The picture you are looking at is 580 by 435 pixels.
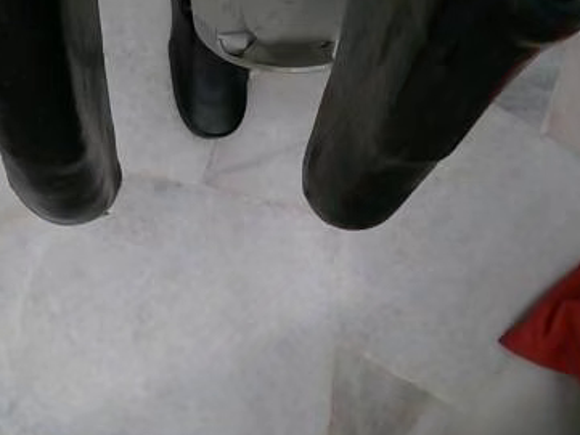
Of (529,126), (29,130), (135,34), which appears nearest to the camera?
(29,130)

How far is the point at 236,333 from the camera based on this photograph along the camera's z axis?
25.39 inches

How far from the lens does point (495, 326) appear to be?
0.716m

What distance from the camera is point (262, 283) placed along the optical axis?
2.121 ft

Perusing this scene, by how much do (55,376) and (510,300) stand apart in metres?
0.486

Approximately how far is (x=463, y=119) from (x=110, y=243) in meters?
0.573

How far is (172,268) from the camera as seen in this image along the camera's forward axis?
62.5 centimetres

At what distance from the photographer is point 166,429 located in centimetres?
63.7

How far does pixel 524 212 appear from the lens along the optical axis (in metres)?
0.708

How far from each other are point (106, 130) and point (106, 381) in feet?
1.907

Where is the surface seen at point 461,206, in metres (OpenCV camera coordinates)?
(0.176, -0.010, 0.690)

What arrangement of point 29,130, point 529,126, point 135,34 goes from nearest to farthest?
point 29,130
point 135,34
point 529,126

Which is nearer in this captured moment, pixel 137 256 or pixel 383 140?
pixel 383 140

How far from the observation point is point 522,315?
72.1 cm

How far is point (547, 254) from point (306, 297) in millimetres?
268

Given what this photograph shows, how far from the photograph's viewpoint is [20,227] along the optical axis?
1.935 ft

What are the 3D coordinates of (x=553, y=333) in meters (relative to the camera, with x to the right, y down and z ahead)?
(0.268, 0.120, 0.686)

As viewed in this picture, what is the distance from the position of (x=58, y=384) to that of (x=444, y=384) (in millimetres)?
410

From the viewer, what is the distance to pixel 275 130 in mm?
636

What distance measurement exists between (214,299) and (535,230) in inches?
13.82

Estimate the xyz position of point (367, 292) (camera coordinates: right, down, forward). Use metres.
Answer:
(0.078, 0.080, 0.674)

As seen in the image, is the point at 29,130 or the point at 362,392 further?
the point at 362,392
